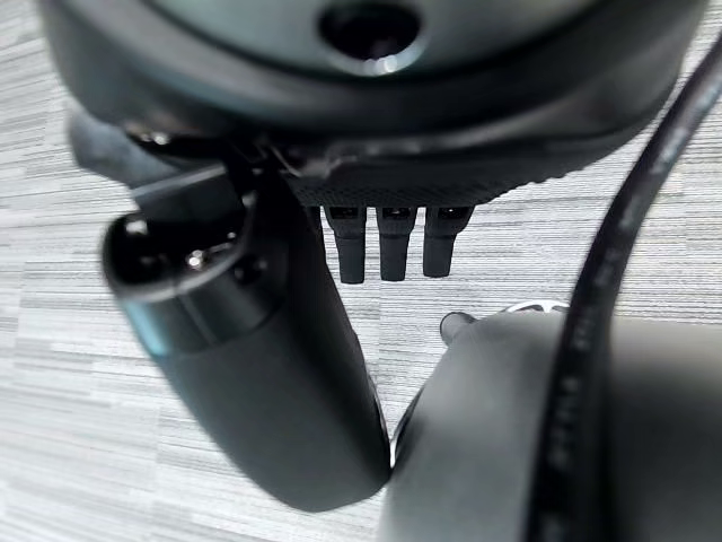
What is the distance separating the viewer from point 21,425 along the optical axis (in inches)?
31.59

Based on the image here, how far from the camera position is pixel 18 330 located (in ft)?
2.716

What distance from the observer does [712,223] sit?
0.503 m

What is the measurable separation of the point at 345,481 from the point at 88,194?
0.968 m

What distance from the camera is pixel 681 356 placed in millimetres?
62

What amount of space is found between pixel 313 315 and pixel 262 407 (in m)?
0.023

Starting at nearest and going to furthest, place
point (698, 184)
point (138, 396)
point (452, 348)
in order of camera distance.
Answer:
point (452, 348), point (698, 184), point (138, 396)

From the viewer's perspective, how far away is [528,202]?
1.839 ft

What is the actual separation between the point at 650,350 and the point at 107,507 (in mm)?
1003

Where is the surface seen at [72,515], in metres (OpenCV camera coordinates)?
(-0.640, 0.518, 0.746)

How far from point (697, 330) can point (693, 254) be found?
615mm

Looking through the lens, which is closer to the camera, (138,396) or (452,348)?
(452,348)

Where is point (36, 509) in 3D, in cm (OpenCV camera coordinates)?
(-75.4, 52.9, 77.5)

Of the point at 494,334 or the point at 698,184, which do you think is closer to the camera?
the point at 494,334

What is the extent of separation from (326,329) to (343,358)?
0.010 m

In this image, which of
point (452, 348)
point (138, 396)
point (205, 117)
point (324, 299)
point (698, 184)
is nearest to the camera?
point (205, 117)

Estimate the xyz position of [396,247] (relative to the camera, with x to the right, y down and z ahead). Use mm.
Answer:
(16, -16, 151)

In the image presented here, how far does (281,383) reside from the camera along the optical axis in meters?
0.074

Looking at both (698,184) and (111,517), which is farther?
(111,517)

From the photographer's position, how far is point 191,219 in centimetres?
6.4

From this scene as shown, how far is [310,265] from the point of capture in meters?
0.076

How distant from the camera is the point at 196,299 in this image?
0.202 feet

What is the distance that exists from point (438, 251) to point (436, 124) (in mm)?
97
